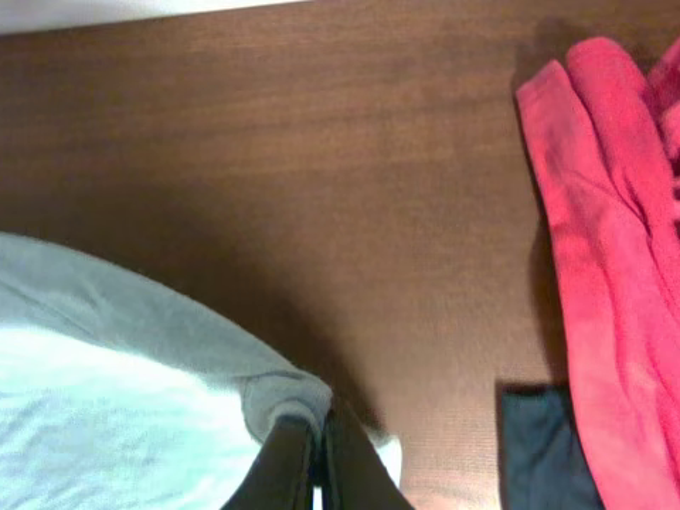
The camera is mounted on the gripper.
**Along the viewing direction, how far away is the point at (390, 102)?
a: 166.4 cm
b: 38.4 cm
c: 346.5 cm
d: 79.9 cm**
b

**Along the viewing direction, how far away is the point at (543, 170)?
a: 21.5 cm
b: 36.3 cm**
b

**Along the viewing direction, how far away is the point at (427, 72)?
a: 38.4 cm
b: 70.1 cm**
a

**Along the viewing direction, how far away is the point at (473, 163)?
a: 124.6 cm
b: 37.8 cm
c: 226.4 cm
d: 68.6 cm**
b

